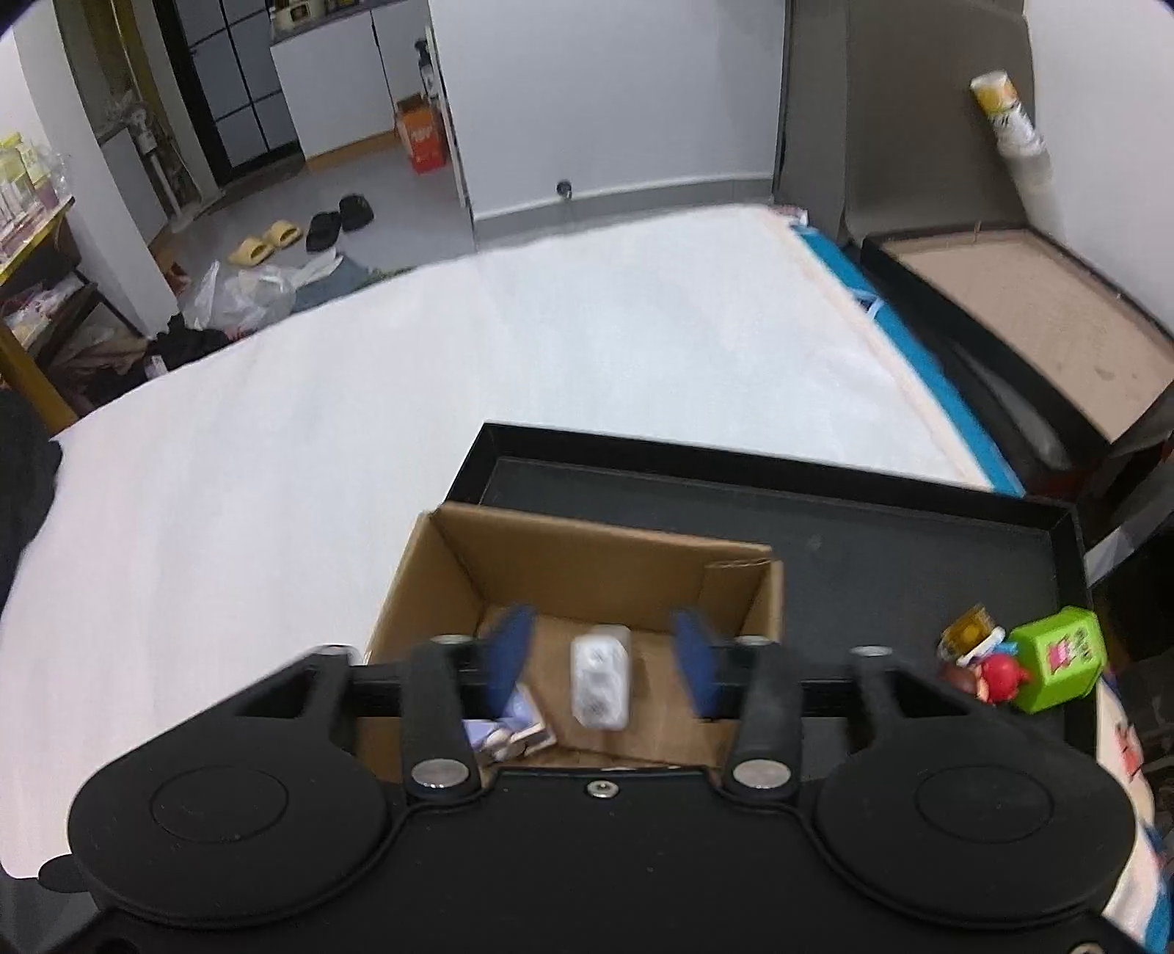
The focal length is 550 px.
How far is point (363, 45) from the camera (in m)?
1.635
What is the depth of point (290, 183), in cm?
200.8
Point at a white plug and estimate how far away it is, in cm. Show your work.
Position in the image: (600, 683)
Endpoints: (570, 679), (632, 679)
Apparent span = 632 - 570 = 62 px
Actual span ≈ 2.8 cm
Distance = focal length × actual span / apparent span = 550 × 2.8 / 62 = 24.8 cm
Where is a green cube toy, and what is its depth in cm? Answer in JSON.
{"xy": [1057, 657], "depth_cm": 21.0}
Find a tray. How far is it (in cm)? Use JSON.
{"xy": [918, 558], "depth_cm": 30.2}
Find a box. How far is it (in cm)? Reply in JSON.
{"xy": [588, 573], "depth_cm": 25.0}
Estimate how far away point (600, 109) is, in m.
1.208
